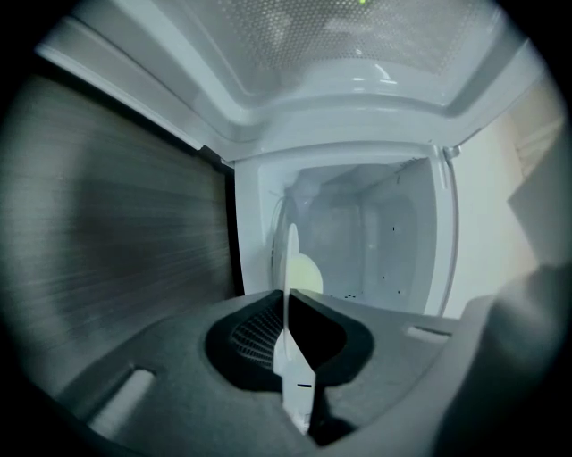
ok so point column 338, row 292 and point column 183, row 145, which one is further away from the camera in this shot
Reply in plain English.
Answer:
Looks like point column 338, row 292.
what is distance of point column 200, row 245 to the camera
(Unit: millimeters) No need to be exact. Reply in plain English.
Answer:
I'd estimate 102 millimetres.
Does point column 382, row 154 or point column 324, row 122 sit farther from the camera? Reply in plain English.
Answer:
Point column 382, row 154, I'd say.
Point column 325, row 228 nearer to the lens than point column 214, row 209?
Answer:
No.
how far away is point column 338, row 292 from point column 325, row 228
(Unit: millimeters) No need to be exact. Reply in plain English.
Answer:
Around 189 millimetres, point to point.
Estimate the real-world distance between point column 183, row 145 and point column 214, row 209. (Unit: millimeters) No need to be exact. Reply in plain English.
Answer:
approx 62 millimetres
